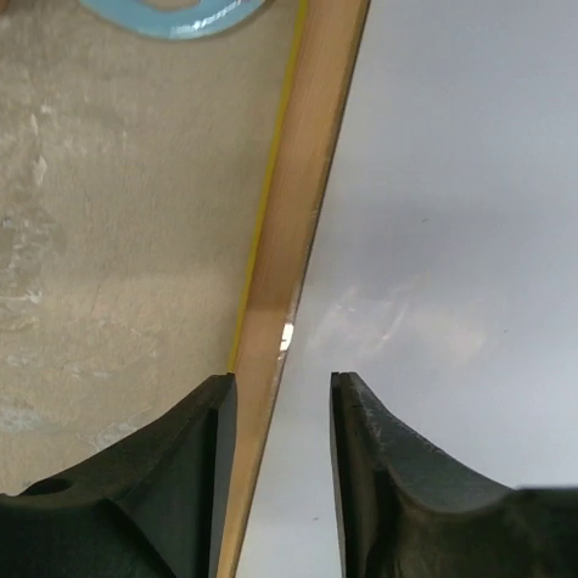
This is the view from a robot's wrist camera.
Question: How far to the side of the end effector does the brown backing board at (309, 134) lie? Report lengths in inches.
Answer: Roughly 0.3 in right.

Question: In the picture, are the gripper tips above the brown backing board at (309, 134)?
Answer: No.

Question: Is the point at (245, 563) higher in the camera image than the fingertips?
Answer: No.

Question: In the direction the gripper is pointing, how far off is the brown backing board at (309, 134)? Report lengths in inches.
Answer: I'd say 2.9 in.

